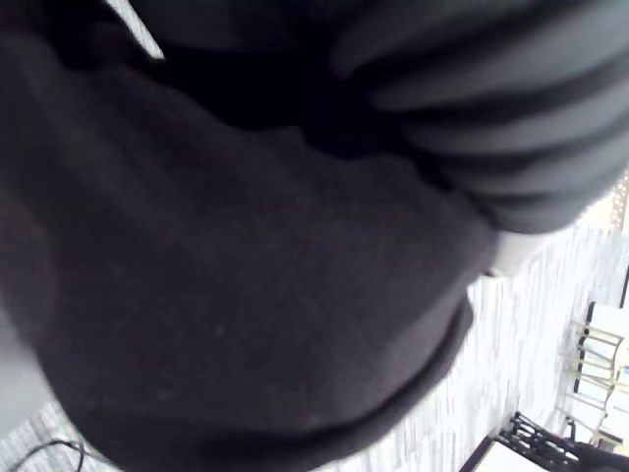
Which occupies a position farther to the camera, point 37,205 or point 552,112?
point 37,205

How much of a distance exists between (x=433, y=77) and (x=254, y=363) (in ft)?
0.232

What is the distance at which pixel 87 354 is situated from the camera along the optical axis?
0.079 m

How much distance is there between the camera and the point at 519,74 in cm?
4.7

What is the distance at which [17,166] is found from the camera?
8.0cm

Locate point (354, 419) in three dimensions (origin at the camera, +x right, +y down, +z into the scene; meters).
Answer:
(0.008, 0.047, 0.081)

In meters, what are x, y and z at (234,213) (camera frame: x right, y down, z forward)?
(-0.023, -0.008, 0.077)

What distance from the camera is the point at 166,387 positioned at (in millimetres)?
75

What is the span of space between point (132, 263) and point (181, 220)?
0.056ft

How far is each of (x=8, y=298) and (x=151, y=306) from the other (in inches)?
1.77

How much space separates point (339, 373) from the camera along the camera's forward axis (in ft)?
0.255

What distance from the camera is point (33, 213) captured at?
79 mm

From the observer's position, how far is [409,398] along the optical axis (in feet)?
0.287

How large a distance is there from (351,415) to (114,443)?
6.4 centimetres

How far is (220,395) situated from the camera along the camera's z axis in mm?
74

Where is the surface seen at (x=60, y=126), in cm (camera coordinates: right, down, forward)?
(-7.2, -3.2, 8.1)

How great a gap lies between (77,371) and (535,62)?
0.399 ft

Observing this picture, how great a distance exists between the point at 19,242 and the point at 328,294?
8.5 cm

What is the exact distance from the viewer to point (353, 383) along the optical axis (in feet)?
0.259
